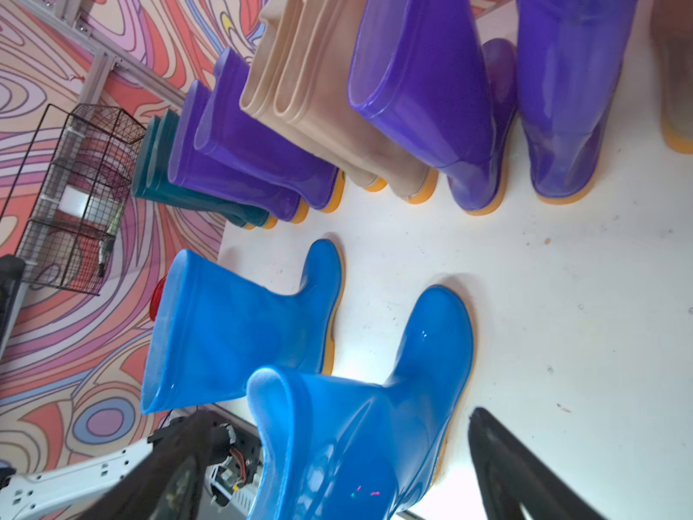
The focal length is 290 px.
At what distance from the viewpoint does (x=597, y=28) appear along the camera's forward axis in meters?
0.15

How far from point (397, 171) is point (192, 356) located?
0.34 meters

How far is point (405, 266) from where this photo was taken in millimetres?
464

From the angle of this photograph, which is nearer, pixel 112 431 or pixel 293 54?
pixel 293 54

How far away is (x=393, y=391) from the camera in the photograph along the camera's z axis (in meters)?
0.28

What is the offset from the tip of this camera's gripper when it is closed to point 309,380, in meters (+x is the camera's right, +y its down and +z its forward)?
(-0.024, 0.027, 0.105)

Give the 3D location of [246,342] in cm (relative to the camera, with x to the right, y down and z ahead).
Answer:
(-12.6, 9.7, 36.5)

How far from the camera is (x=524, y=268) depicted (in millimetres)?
363

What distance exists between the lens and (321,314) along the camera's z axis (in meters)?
0.48

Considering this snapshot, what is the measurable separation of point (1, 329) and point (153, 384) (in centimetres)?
12.8

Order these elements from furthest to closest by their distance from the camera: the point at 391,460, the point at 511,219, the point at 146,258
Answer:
1. the point at 146,258
2. the point at 511,219
3. the point at 391,460

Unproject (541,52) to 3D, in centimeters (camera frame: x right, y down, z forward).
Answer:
(12.0, -11.8, 18.0)

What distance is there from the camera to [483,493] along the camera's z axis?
0.290 ft

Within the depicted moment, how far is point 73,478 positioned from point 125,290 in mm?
399

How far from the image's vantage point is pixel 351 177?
0.50 meters

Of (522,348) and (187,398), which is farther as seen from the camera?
(522,348)

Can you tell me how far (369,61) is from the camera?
0.21 meters

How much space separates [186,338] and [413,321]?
27.1 centimetres

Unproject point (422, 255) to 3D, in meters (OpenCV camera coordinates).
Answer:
(0.117, -0.007, 0.452)

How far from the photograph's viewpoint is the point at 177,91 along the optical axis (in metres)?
0.81

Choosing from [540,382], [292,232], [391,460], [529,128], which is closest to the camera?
[391,460]

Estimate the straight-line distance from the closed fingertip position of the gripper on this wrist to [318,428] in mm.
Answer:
103

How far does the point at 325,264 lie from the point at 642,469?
43.0cm

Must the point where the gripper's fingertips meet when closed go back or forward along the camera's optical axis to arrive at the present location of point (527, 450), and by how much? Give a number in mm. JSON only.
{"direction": "back", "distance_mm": 19}

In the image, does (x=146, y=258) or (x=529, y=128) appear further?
(x=146, y=258)

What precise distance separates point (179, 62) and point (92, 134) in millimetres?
264

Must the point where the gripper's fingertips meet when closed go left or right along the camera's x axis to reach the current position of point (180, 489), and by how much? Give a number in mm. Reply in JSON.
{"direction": "left", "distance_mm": 43}
